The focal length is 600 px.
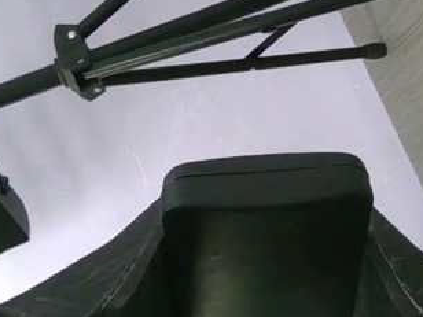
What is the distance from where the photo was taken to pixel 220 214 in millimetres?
110

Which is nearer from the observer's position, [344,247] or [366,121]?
[344,247]

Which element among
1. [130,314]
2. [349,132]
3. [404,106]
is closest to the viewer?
[130,314]

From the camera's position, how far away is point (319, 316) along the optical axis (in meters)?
0.127

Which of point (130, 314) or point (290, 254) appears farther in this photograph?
point (290, 254)

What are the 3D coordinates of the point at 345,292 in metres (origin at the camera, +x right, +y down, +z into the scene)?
(0.028, 0.028, 0.123)

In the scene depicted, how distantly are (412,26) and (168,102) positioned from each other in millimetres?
341

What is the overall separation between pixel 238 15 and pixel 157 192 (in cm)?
31.4

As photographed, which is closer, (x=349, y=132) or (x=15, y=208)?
(x=15, y=208)

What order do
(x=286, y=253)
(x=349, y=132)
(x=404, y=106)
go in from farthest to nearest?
1. (x=349, y=132)
2. (x=404, y=106)
3. (x=286, y=253)

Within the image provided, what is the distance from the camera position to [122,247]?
11.0 centimetres

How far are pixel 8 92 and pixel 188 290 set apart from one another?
0.406 m

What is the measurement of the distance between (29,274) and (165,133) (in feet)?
0.763

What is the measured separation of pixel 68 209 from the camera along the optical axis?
2.461ft

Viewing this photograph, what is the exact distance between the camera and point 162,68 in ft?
1.755

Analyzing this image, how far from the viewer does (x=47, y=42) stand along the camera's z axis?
78.8 cm

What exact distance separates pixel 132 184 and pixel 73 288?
669 mm

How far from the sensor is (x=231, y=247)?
115 millimetres

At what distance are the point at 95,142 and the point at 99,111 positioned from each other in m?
0.039

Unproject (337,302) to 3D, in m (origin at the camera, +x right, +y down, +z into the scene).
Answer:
(0.027, 0.031, 0.125)

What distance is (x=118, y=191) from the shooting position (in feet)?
2.476

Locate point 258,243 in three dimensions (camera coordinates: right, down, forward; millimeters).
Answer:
(9, 16, 114)

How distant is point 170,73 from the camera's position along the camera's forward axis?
53.4 cm
